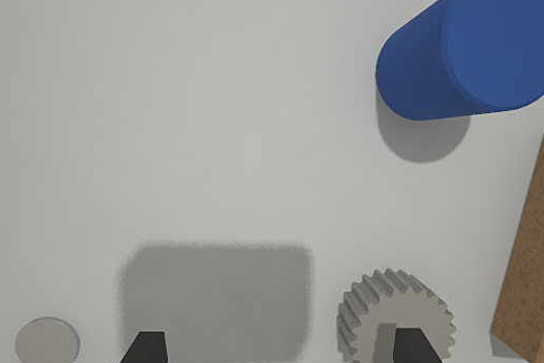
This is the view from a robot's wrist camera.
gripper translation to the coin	Left by 8.3 cm, down by 1.3 cm and forward by 1.6 cm
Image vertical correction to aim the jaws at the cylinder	Up
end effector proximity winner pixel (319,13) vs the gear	The gear
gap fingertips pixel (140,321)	5.7 cm
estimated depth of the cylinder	8.0 cm
